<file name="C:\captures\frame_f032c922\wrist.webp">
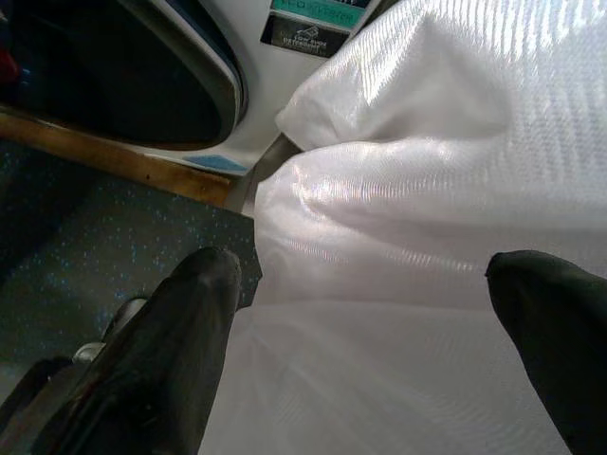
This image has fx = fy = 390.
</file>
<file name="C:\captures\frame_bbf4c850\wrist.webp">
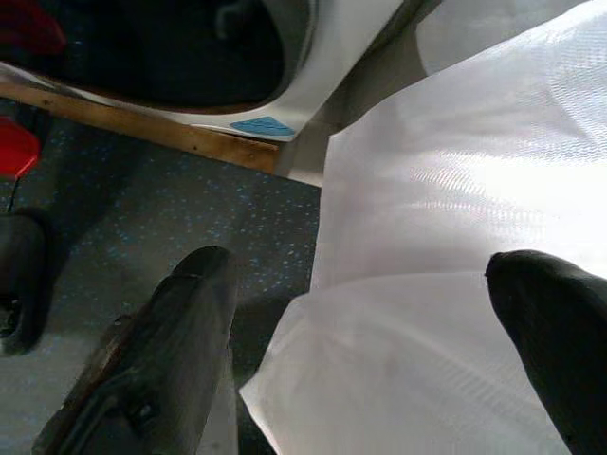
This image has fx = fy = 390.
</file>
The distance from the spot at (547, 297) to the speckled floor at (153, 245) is 59 centimeters.
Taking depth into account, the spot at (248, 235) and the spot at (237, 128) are 17 centimeters apart.
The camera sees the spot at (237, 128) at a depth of 62 centimeters.
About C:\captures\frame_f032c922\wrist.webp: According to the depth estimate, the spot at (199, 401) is 7 centimeters from the camera.
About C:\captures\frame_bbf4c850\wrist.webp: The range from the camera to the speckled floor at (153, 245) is 60 centimeters.
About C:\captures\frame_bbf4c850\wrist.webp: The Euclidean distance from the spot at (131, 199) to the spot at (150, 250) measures 8 centimeters.
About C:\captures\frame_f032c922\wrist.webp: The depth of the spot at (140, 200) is 61 centimeters.
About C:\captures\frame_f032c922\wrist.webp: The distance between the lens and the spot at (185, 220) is 63 centimeters.
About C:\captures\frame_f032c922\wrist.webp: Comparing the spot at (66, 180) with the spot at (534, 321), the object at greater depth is the spot at (66, 180).
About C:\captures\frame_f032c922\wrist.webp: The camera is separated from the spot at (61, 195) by 58 centimeters.
